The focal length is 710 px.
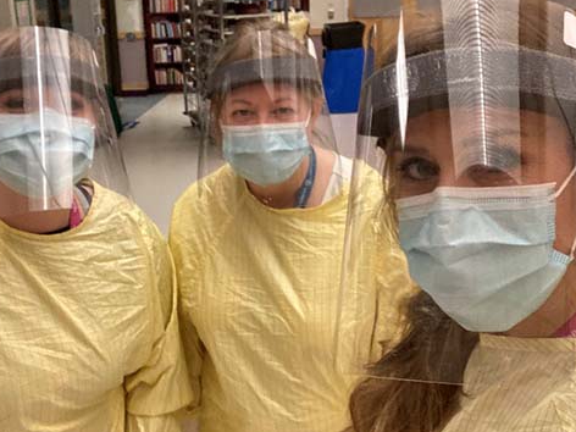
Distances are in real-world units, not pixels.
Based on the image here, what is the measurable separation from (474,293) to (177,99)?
1031cm

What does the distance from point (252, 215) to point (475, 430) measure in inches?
31.8

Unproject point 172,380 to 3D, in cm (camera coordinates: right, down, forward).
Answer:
(-25, 35, 151)

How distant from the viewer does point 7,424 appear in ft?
4.20

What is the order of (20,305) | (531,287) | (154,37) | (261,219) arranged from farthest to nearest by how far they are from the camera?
(154,37) → (261,219) → (20,305) → (531,287)

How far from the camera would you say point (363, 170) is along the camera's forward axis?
1.10m

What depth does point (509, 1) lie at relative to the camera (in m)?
0.87

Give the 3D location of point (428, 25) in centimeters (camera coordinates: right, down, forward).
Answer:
(18, -25, 92)

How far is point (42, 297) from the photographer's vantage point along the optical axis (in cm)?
132

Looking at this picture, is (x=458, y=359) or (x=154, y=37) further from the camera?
(x=154, y=37)

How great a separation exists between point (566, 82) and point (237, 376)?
942 millimetres

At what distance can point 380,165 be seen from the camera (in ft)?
3.35

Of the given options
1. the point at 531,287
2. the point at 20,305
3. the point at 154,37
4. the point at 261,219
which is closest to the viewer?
the point at 531,287

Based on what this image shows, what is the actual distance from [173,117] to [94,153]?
8.17 metres

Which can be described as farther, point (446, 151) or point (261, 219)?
point (261, 219)

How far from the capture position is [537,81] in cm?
84

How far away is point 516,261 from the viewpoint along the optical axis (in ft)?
2.77

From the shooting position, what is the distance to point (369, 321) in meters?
1.16

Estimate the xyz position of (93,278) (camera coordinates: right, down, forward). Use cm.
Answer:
(-38, 12, 137)

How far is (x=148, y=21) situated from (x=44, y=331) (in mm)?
10475

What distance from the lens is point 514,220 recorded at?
84cm

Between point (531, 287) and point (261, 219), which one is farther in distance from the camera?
point (261, 219)

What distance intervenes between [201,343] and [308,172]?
17.9 inches
